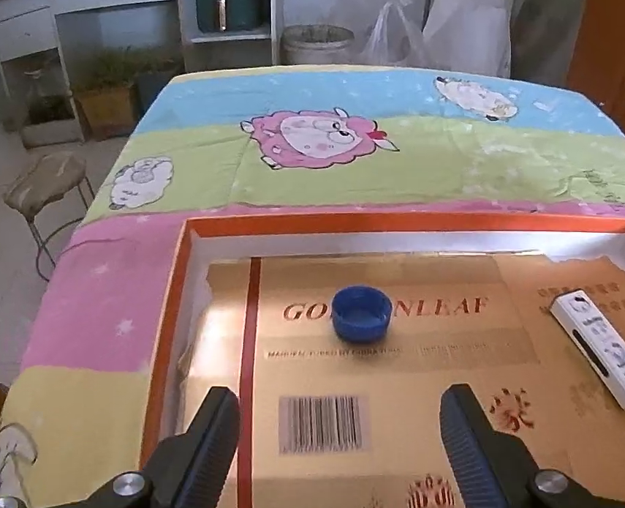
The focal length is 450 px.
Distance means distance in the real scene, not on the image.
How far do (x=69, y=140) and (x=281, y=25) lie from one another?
3.286 ft

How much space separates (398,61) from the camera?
1145 mm

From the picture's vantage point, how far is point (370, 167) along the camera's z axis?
1.133ft

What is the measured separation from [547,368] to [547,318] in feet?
0.119

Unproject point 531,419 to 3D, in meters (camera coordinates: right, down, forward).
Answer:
(0.105, 0.079, 0.187)

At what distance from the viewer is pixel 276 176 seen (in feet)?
1.108

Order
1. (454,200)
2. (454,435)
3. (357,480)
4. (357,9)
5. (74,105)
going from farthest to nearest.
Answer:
(357,9) > (74,105) > (454,200) > (357,480) > (454,435)

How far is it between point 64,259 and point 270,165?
171 millimetres

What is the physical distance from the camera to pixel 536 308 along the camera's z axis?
0.237 metres

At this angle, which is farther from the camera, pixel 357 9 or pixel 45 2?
pixel 357 9

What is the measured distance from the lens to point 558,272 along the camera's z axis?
0.848ft

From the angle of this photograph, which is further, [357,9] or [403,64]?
[357,9]

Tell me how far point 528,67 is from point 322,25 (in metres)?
0.891

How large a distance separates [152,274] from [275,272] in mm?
76

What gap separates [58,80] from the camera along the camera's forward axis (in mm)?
1543

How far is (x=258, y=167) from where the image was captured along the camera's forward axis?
0.346 m

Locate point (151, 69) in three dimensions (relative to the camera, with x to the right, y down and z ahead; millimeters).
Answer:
(-650, -741, 1612)

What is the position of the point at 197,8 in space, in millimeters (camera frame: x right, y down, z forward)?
(-428, -892, 1423)

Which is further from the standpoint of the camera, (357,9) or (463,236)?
(357,9)

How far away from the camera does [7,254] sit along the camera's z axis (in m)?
1.231

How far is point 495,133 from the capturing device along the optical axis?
391 mm

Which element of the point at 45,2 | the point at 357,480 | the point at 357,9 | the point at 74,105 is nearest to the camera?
the point at 357,480

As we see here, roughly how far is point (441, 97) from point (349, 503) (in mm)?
408
